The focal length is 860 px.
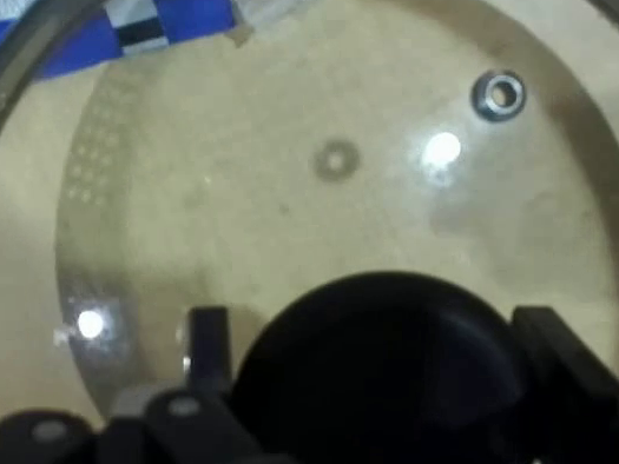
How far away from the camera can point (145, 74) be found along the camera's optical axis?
0.240 metres

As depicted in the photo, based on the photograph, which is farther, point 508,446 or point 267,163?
point 267,163

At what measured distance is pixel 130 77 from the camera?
24.0cm

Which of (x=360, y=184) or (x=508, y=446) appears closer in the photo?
(x=508, y=446)

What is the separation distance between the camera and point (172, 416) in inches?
4.68

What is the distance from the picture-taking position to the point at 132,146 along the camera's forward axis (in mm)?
243

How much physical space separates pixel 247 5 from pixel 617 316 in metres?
0.137

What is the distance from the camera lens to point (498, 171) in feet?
0.820

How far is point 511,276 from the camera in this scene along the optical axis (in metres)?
0.255

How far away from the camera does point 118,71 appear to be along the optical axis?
23.9cm

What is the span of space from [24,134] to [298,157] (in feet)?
0.257

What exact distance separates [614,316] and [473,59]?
8.5 centimetres

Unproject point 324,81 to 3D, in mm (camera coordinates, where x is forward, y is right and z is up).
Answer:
(243, 4, 41)

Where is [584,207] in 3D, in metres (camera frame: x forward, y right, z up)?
(0.253, 0.076, 0.006)

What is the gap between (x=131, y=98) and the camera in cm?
24.1

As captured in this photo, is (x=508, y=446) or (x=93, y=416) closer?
(x=508, y=446)

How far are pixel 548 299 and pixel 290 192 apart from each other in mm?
81

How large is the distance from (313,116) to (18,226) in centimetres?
9.1

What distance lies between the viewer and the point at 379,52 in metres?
0.243

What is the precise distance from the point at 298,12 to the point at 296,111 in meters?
0.026

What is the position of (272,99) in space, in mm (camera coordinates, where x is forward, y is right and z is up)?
(243, -11, 37)
